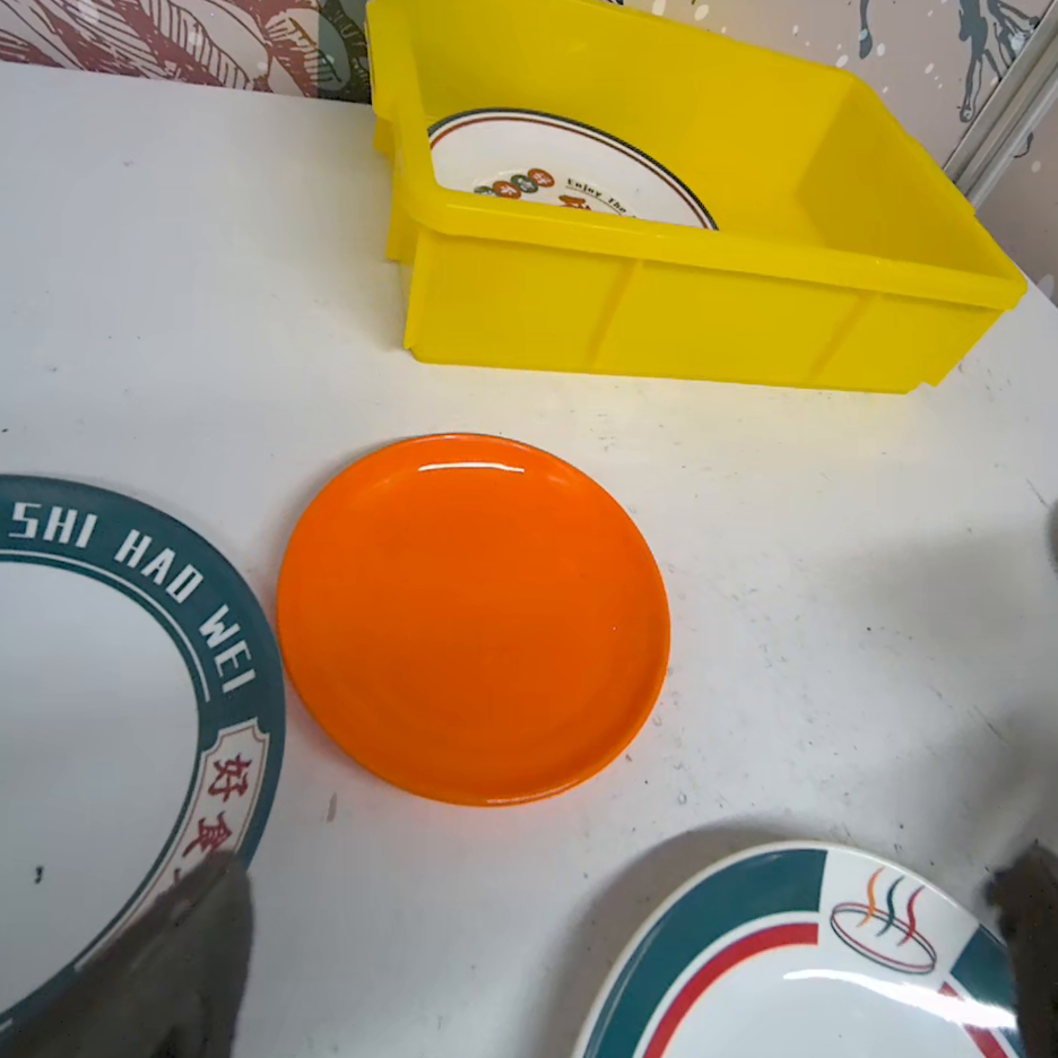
Grasp planning: width of the orange plate near [473, 590]? Use m.
Answer:
0.150 m
In the actual world, the orange plate near [473, 590] is how far from the bright yellow rectangular plastic bin near [849, 279]? Use m.
Answer:
0.245 m
From this vantage point, how far off is the bright yellow rectangular plastic bin near [849, 279]? Use m.
Answer:
0.402 m
